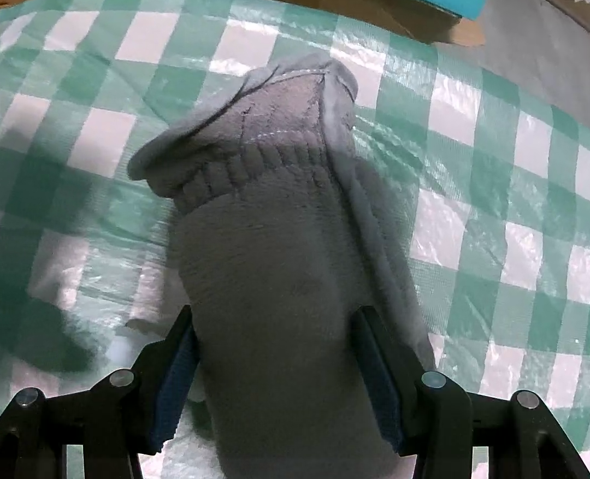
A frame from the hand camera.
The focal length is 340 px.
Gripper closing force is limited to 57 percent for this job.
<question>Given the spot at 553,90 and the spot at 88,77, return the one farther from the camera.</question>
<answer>the spot at 553,90</answer>
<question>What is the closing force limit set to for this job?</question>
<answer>The closing force is limited to 57 percent.</answer>
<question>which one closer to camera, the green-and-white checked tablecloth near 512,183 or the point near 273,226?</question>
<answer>the point near 273,226</answer>
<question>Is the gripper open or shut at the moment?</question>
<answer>Open, with its fingers apart</answer>
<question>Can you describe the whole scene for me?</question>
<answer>A soft grey fabric item lies on a green-and-white checked cloth, with two black gripper fingers reaching in from the bottom of the view. Something pale is partly hidden beside the left finger, and bits of cardboard and a blue object show at the top edge.</answer>
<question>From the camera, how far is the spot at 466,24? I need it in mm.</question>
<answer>363 mm</answer>
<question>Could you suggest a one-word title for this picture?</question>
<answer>Fabric</answer>
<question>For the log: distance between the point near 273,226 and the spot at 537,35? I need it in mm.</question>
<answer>1258 mm</answer>
